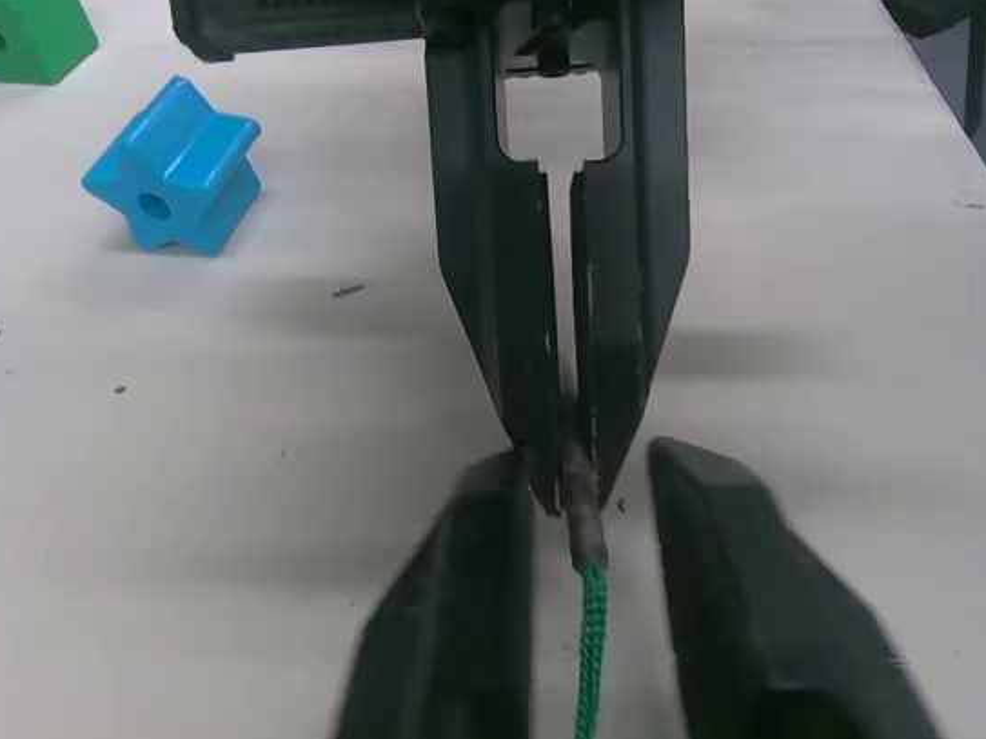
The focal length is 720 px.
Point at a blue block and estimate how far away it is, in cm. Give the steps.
Location: (173, 138)
Opposite edges: (132, 236), (237, 115)
Size in pixels = sqrt((237 - 132)^2 + (236 - 115)^2) = 160 px
Real size ≈ 3.8 cm
Distance = focal length * real size / size in pixels = 720 * 3.8 / 160 = 17.1 cm
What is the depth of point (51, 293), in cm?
16.5
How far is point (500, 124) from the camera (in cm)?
9.7
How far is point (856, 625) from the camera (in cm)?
6.4
